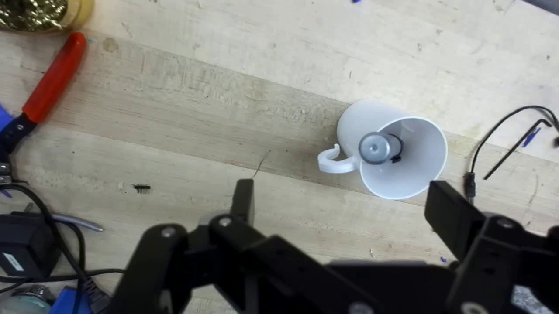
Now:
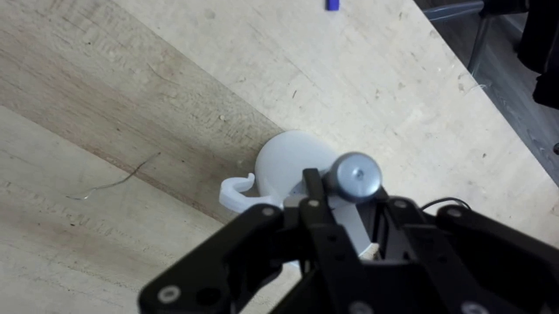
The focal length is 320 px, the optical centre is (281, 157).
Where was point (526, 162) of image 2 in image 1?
out of view
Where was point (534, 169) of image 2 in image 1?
out of view
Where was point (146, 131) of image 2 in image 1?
[257, 139]
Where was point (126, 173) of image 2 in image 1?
[254, 170]
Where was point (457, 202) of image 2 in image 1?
[533, 109]
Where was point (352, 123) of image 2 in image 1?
[405, 78]
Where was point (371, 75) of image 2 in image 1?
[408, 34]
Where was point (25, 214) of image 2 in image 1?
[205, 213]
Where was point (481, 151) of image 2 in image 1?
[542, 55]
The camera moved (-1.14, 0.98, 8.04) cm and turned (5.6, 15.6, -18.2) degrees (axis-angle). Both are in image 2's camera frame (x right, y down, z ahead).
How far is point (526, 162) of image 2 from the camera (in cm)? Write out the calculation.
In image 1: out of view, so can't triangulate
Estimated depth ≈ 33.0 cm
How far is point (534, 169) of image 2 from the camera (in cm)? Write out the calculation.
In image 1: out of view, so can't triangulate
Estimated depth ≈ 33.7 cm
